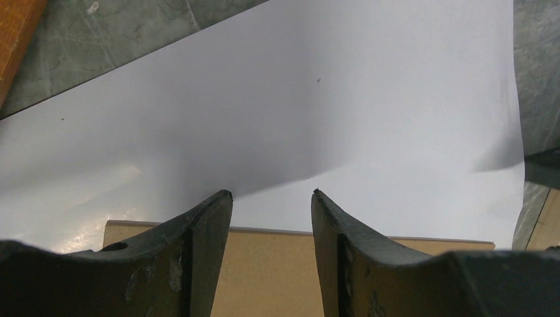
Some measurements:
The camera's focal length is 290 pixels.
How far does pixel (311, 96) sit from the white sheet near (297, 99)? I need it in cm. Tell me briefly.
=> As the crow flies, the white sheet near (297, 99) to pixel (311, 96) is 0.8 centimeters.
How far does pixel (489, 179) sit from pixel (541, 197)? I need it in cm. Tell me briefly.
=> As the crow flies, pixel (541, 197) to pixel (489, 179) is 8.2 centimeters.
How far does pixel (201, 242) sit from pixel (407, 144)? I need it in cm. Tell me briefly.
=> As the crow flies, pixel (407, 144) to pixel (201, 242) is 14.2 centimeters.
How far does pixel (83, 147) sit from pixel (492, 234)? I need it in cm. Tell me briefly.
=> As the crow flies, pixel (492, 234) to pixel (83, 147) is 30.8 centimeters.
